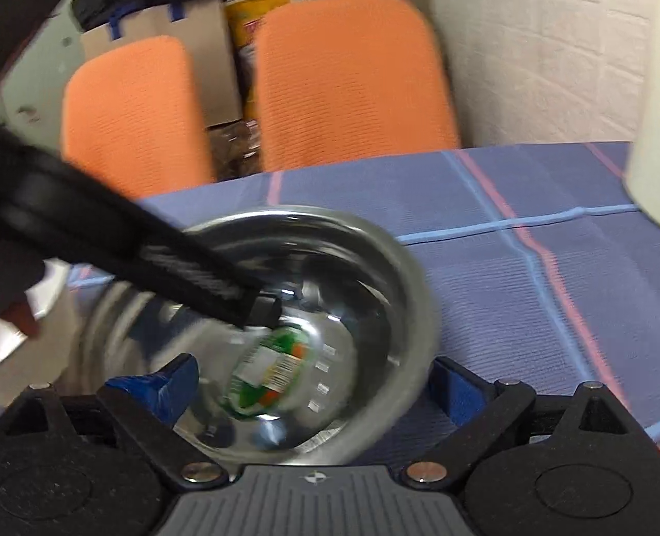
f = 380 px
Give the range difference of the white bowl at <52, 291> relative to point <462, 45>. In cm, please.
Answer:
-65.4 centimeters
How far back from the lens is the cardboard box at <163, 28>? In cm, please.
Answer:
78.4 centimeters
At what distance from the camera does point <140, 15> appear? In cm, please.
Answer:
74.9 centimeters
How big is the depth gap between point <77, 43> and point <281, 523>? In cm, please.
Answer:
88.6 centimeters
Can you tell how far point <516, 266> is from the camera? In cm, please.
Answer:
19.9 centimeters
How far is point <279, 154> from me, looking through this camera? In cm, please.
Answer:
70.4 centimeters
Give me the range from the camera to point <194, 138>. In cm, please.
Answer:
65.1 centimeters
